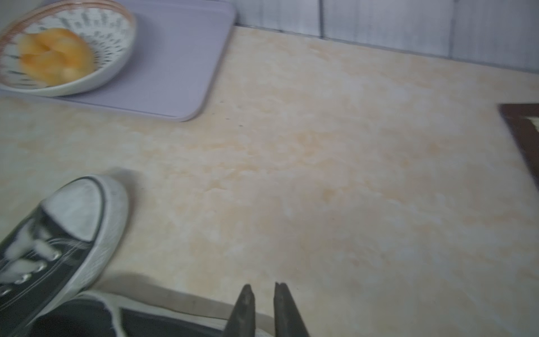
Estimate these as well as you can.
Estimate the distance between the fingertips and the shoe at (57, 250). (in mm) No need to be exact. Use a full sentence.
The gap between the jaw tips and the shoe at (57, 250) is about 220 mm.
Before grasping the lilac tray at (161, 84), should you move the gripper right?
No.
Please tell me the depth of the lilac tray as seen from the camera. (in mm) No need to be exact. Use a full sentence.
The lilac tray is at a depth of 289 mm.
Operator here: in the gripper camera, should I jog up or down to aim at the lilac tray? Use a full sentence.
From the wrist cam's viewpoint, getting the tool on the lilac tray means going up.
